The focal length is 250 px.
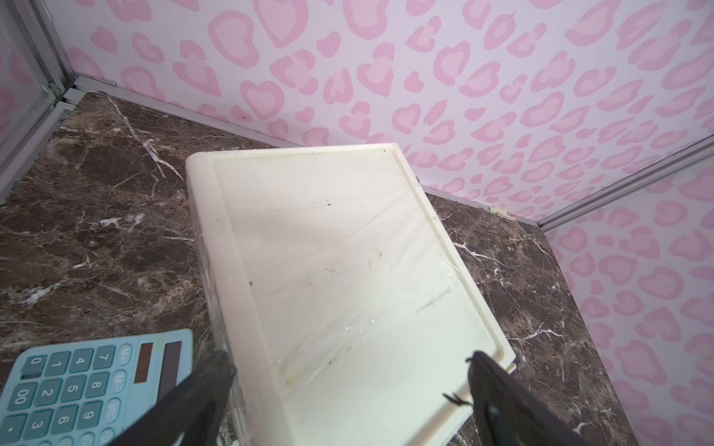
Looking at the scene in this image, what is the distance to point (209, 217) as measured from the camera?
13.9 centimetres

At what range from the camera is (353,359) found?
0.147 metres

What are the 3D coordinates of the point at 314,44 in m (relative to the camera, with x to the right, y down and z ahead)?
(-0.052, -0.251, 0.375)

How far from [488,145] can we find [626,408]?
700 millimetres

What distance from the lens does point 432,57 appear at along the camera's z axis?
1.309ft

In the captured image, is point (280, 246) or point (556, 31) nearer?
point (280, 246)

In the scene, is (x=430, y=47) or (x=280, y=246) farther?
(x=430, y=47)

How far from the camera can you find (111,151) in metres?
0.345

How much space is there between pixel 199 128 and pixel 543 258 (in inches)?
34.89

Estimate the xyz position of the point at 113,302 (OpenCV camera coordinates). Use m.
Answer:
(-0.261, 0.084, 0.276)

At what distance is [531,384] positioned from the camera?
0.481 m

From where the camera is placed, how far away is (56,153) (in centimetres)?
31.6

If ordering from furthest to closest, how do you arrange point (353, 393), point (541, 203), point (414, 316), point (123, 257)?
point (541, 203), point (123, 257), point (414, 316), point (353, 393)

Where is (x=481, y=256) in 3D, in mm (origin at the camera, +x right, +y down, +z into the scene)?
(313, 76, 588)

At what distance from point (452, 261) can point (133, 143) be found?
0.451 metres

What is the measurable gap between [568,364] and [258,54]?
83.9 centimetres

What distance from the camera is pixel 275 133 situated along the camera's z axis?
1.629 feet

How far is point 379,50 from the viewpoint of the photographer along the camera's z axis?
0.387 meters

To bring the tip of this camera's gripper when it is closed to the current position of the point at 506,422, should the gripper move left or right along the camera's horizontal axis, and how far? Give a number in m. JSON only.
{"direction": "right", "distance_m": 0.047}

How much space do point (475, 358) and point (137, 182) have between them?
431mm

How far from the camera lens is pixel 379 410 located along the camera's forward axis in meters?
0.141

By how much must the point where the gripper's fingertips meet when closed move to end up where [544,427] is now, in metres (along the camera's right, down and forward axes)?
(0.048, -0.004, -0.034)

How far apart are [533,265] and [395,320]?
2.233 feet

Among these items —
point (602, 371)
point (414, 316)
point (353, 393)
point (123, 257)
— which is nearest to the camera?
point (353, 393)

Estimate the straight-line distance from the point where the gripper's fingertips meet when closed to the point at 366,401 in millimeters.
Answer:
63

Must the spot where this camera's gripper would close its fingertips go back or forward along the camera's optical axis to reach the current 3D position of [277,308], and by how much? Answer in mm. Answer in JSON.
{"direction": "forward", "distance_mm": 43}

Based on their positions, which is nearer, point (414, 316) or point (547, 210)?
point (414, 316)
